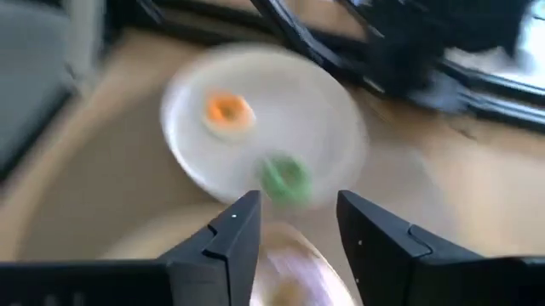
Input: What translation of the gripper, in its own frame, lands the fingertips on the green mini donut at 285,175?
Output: 3 millimetres to the left, 50 millimetres down, 132 millimetres forward
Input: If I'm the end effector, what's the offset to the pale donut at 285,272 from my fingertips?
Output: 5 millimetres to the left, 85 millimetres down, 51 millimetres forward
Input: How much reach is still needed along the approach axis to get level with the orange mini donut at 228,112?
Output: around 182 millimetres
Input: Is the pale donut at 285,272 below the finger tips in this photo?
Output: yes
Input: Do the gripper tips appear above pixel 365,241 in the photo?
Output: yes
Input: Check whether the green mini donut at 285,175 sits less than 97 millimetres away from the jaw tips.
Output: no
